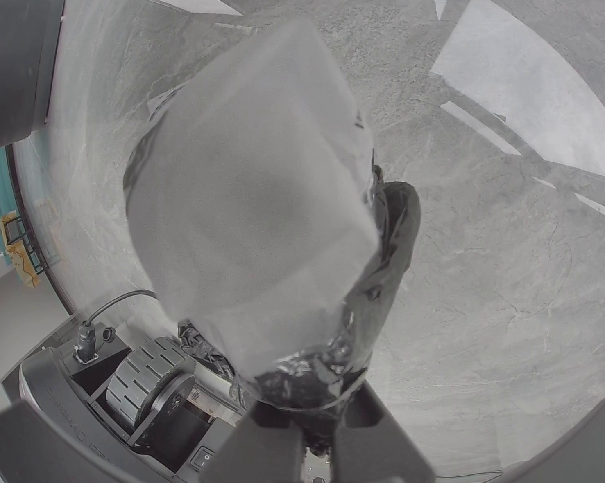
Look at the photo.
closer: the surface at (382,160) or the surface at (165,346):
the surface at (382,160)
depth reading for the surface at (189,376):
26 centimeters
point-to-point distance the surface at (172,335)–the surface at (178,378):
6 centimeters
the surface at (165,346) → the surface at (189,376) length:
6 centimeters
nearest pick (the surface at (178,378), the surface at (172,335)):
the surface at (178,378)
